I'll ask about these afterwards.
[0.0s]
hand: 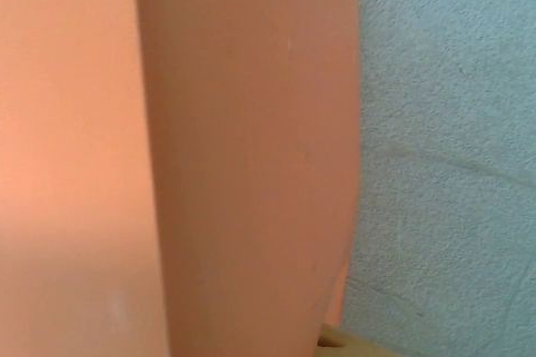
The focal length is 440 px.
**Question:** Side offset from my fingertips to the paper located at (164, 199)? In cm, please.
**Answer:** left: 1.3

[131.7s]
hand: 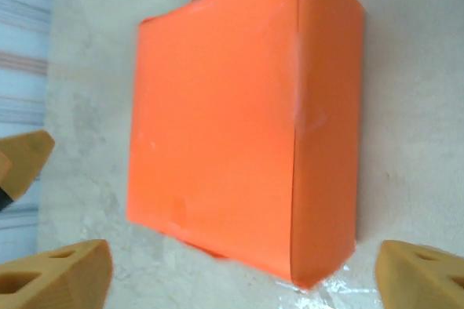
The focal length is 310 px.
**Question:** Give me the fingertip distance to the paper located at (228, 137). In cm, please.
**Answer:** 7.6

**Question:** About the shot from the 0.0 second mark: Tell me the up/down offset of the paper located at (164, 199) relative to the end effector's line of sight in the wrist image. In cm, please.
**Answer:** up: 5.3

